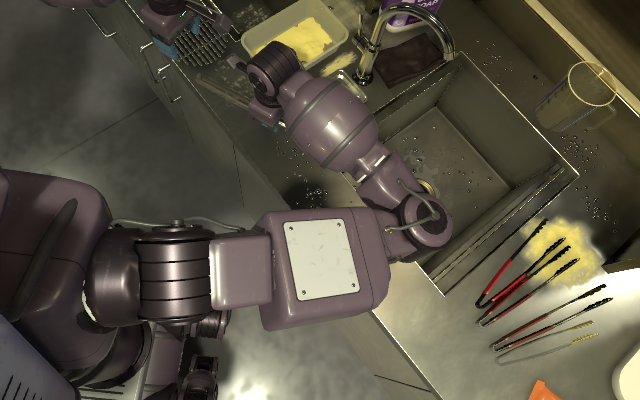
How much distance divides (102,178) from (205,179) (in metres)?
0.390

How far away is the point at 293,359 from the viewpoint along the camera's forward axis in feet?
5.388

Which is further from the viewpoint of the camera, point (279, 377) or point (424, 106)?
point (279, 377)

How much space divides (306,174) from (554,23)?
26.80 inches

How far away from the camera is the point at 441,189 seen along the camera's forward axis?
1.290m

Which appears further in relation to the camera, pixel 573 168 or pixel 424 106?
pixel 424 106

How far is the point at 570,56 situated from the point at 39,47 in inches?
77.35

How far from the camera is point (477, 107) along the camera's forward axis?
4.019ft

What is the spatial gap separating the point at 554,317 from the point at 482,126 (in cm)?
53.7

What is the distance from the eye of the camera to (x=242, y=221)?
5.815 feet

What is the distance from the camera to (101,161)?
1.782 m

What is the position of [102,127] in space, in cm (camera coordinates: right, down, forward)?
(-87.1, -29.0, 182.4)

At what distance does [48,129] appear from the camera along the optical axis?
1798 mm

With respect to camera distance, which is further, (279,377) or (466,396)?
(279,377)

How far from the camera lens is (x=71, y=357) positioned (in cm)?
55.8

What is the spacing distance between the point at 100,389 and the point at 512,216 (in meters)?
1.012

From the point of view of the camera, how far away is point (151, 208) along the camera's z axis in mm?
1749

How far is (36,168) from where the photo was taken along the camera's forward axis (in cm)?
174.6

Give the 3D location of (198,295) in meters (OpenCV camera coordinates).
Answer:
(-0.139, 0.109, 0.520)

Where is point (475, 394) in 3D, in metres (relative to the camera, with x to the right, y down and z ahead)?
(0.309, 0.386, 0.904)

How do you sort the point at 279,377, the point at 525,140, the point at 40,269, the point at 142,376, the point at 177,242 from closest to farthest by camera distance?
1. the point at 40,269
2. the point at 177,242
3. the point at 142,376
4. the point at 525,140
5. the point at 279,377

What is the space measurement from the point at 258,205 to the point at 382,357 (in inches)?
21.78

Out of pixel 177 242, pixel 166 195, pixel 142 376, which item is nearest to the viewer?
pixel 177 242
